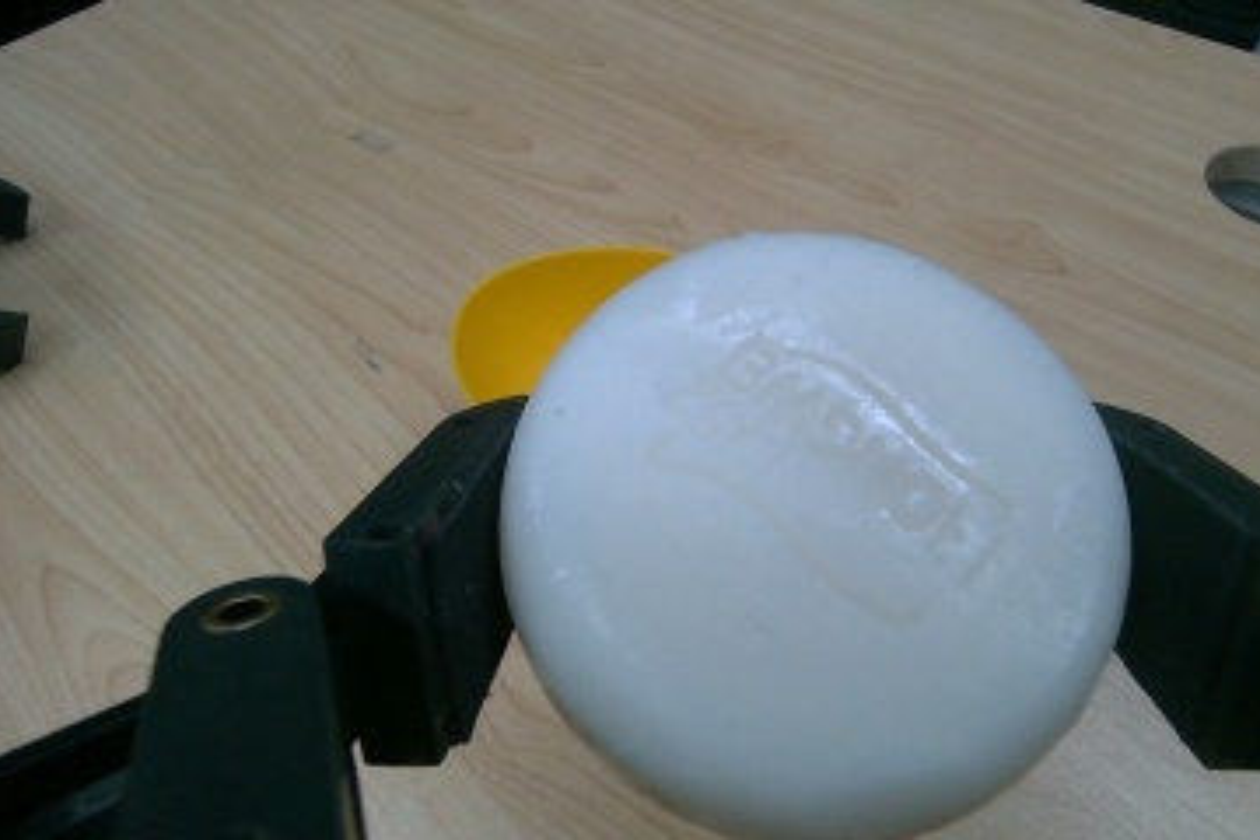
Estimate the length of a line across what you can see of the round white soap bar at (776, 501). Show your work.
Real size ≈ 6.1 cm
Opposite edges: (592, 317), (1035, 760)
Size in pixels = √((1035 - 592)² + (760 - 317)²) = 626 px
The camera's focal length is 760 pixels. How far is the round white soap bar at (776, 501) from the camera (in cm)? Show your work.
Depth = focal length · real size / size in pixels = 760 · 6.1 / 626 = 7.4 cm
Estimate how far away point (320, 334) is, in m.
0.272
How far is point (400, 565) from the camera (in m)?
0.066
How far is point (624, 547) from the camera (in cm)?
7.1
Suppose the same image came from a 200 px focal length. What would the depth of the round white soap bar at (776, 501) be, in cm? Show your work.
Depth = focal length · real size / size in pixels = 200 · 6.1 / 626 = 1.9 cm
